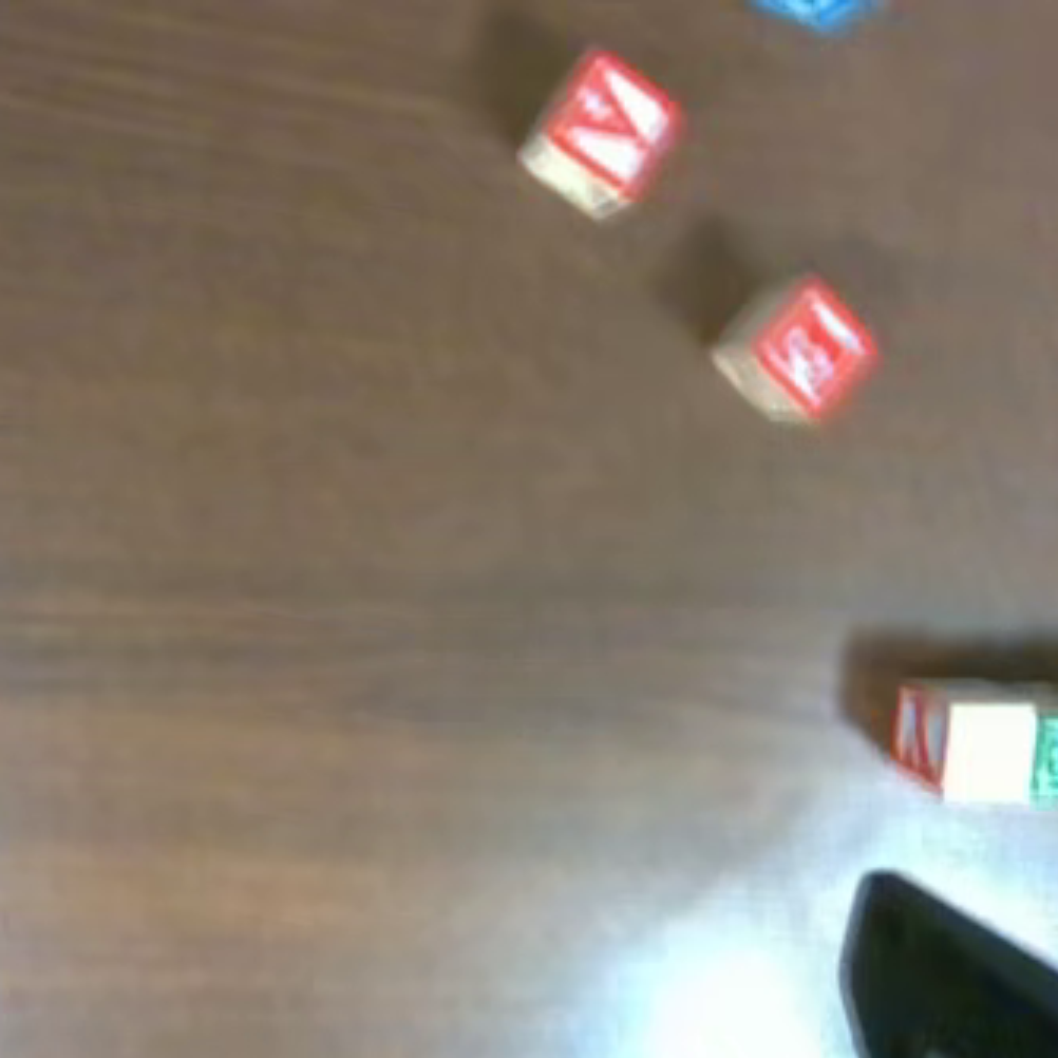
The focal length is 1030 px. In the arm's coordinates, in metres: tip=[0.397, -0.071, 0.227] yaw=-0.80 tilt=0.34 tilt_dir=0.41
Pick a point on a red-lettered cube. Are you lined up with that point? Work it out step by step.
Red-lettered cube: at (600, 140)
Spot straight below the gripper: (324, 575)
Gap right in the picture ≈ 0.077 m
Gap up in the picture ≈ 0.126 m
Picture right, in the arm's axes = (cos(yaw), sin(yaw)) = (cos(-0.80), sin(-0.80)) = (0.697, -0.717)
Picture up, in the arm's axes = (-sin(yaw), cos(yaw)) = (0.717, 0.697)
Move = gap right * picture right + gap up * picture up = 0.077 * (0.697, -0.717) + 0.126 * (0.717, 0.697) = (0.144, 0.033) m
Target = tip + move = (0.397, -0.071) + (0.144, 0.033) = (0.541, -0.038) m
Distance to move = sqrt(0.144^2 + 0.033^2) = 0.148 m
Lined up (within 0.02 m)? 0.148 >= 0.02, so no
